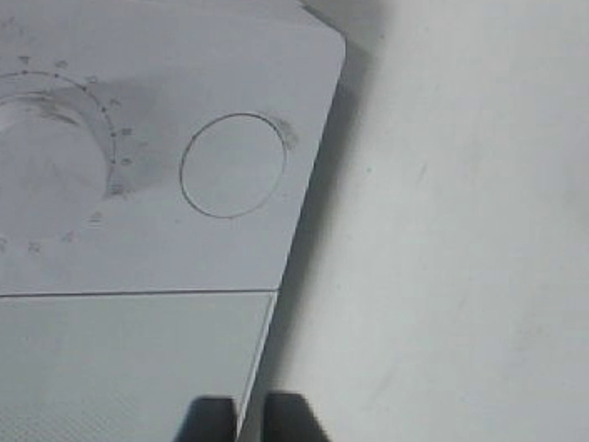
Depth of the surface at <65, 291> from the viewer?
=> approximately 25.4cm
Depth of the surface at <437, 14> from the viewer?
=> approximately 24.7cm
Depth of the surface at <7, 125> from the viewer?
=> approximately 20.8cm
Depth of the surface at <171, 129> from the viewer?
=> approximately 24.4cm
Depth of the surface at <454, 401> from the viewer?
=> approximately 23.0cm
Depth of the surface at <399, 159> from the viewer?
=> approximately 25.9cm
